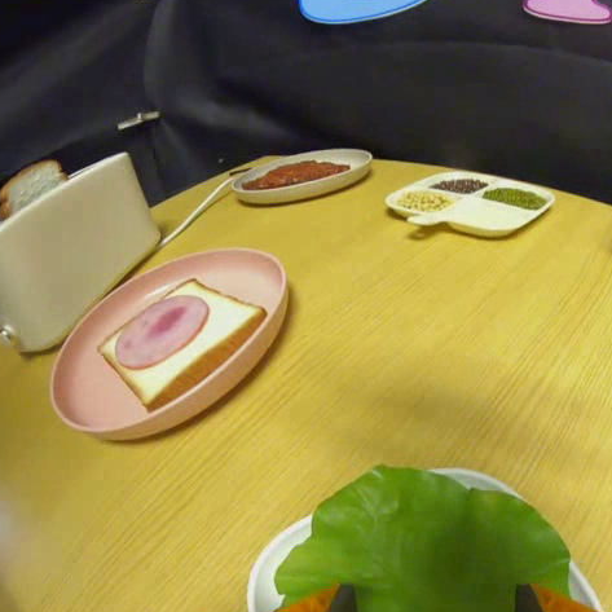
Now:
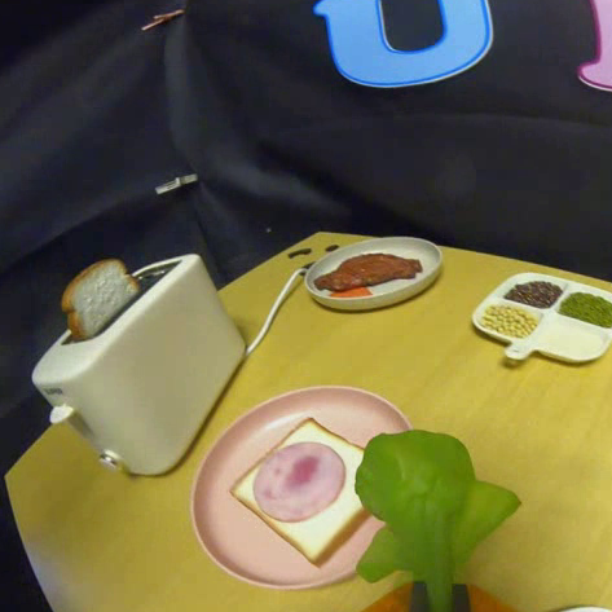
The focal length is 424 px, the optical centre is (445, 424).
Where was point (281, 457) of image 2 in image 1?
[152, 311]
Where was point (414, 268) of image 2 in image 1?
[342, 169]
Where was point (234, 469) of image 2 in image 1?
[108, 329]
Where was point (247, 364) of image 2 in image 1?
[158, 253]
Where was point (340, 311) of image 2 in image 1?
[259, 205]
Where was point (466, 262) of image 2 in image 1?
[397, 168]
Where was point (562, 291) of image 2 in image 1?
[487, 185]
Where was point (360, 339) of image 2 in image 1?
[270, 226]
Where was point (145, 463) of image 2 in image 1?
[38, 337]
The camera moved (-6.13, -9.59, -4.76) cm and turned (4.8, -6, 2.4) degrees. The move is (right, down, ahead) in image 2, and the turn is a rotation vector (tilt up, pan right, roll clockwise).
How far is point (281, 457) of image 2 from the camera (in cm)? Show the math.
Same point in image 1: (152, 311)
Lens distortion: too large to triangulate
Depth ≈ 31.8 cm
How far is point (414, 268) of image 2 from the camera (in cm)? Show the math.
Same point in image 1: (342, 169)
Lens distortion: too large to triangulate
Depth ≈ 56.5 cm
